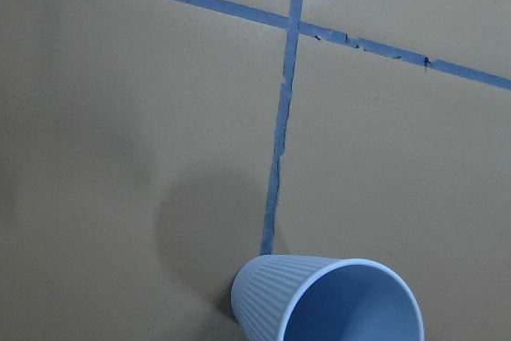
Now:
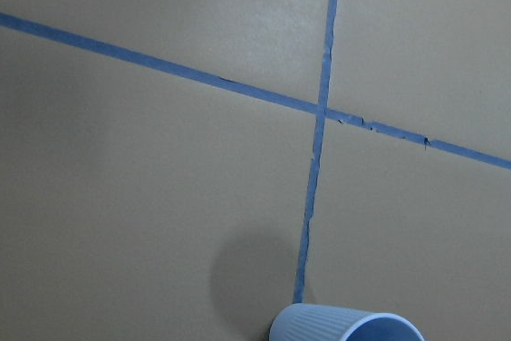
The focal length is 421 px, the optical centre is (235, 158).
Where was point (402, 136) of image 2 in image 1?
[397, 56]
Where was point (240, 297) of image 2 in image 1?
[194, 249]
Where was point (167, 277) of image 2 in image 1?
[100, 226]
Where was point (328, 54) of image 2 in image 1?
out of view
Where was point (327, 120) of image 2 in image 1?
[301, 36]
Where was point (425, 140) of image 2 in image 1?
[425, 60]
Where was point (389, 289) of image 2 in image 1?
[380, 238]
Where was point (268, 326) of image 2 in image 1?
[230, 282]
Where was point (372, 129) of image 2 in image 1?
[359, 47]
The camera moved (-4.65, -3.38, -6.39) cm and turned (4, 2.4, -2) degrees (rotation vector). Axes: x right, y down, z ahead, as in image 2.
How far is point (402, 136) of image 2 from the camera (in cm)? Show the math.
In image 1: (397, 56)
Lens distortion: small
Without the rotation = (397, 56) rotated by (-4, -2.4, 2) degrees = (378, 93)
Shift in y = 93 − 136 = -43 px
Pixels from centre = 93 − 158 = -65 px
Depth = (focal length × move down − pixels from centre × move ahead) ÷ shift = (421 × (-3.38) − (-65) × (-6.39)) ÷ (-43) = (-1422.98 − 415.35) ÷ (-43) = -1838.33 ÷ (-43) = 42.8 cm
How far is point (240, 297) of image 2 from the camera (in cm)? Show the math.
In image 1: (194, 249)
Lens distortion: small
Without the rotation = (194, 249) rotated by (-4, -2.4, 2) degrees = (171, 279)
Shift in x = 171 − 240 = -69 px
Pixels from centre = 171 − 235 = -64 px
Depth = (focal length × move right − pixels from centre × move ahead) ÷ shift = (421 × (-4.65) − (-64) × (-6.39)) ÷ (-69) = (-1957.65 − 408.96) ÷ (-69) = -2366.61 ÷ (-69) = 34.3 cm
